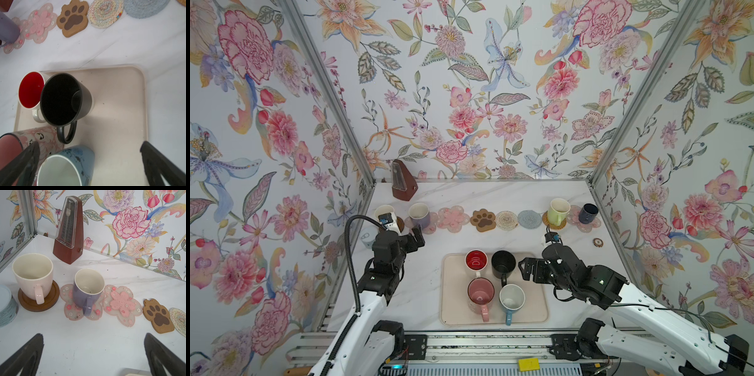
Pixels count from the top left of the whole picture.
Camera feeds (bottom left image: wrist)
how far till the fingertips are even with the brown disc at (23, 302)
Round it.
0.16 m.

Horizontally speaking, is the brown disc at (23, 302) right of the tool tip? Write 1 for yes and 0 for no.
0

